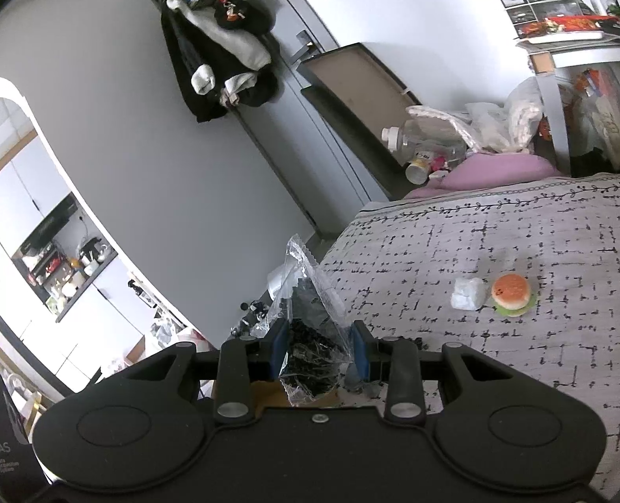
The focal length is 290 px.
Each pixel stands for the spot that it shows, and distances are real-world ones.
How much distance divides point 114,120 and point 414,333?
4.738 feet

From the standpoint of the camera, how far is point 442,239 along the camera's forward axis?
0.46 meters

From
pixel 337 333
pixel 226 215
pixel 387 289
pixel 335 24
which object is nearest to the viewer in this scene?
pixel 337 333

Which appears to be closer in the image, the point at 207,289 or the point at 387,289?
the point at 387,289

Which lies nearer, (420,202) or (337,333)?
(337,333)

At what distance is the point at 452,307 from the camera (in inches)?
14.20

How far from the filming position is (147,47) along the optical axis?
106.0cm

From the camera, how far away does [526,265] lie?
319 mm

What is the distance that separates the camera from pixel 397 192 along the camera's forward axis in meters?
0.75

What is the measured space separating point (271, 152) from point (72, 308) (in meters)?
2.04

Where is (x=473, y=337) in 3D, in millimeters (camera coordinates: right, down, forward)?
(197, 104, 307)

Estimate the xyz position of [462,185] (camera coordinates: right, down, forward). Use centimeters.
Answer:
(33.1, -14.5, 56.9)

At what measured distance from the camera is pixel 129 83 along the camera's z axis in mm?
1050

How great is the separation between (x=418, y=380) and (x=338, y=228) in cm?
166.1

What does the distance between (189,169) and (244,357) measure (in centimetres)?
143.6

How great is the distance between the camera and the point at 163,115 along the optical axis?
1.20 metres

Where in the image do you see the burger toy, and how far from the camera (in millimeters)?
(511,291), 285 millimeters

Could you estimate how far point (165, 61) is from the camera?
3.756ft
